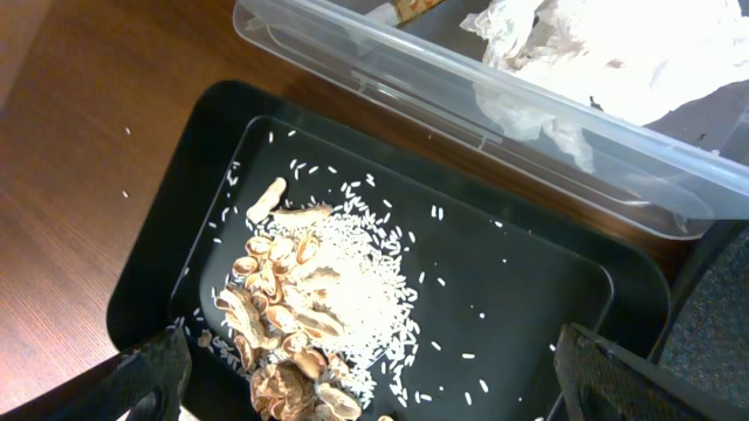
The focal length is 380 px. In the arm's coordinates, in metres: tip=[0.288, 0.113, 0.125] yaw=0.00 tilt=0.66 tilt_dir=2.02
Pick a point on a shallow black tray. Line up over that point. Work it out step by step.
Shallow black tray: pixel (534, 273)
Where the gripper would land: (445, 299)
Error right in the image ≈ 0.048 m
Error up in the image ≈ 0.016 m
Image right, in the arm's axes = (cos(yaw), sin(yaw)) = (cos(0.00), sin(0.00)) = (1.000, 0.000)
Image up, in the arm's axes = (-sin(yaw), cos(yaw)) = (0.000, 1.000)
Move = error right × image right + error up × image up = 0.048 × (1.000, 0.000) + 0.016 × (0.000, 1.000) = (0.048, 0.016) m
Target = tip + move = (0.288, 0.113) + (0.048, 0.016) = (0.336, 0.129) m
Distance to move = √(0.048² + 0.016²) = 0.051 m
Already lined up (within 0.02 m)? 0.051 ≥ 0.02, so no
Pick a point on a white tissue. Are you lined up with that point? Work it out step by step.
White tissue: pixel (640, 54)
Where the gripper would land: (445, 299)
Error right in the image ≈ 0.097 m
Error up in the image ≈ 0.119 m
Image right, in the arm's axes = (cos(yaw), sin(yaw)) = (cos(0.00), sin(0.00)) = (1.000, 0.000)
Image up, in the arm's axes = (-sin(yaw), cos(yaw)) = (0.000, 1.000)
Move = error right × image right + error up × image up = 0.097 × (1.000, 0.000) + 0.119 × (0.000, 1.000) = (0.097, 0.119) m
Target = tip + move = (0.288, 0.113) + (0.097, 0.119) = (0.385, 0.232) m
Distance to move = √(0.097² + 0.119²) = 0.154 m
Lined up (within 0.02 m)? 0.154 ≥ 0.02, so no
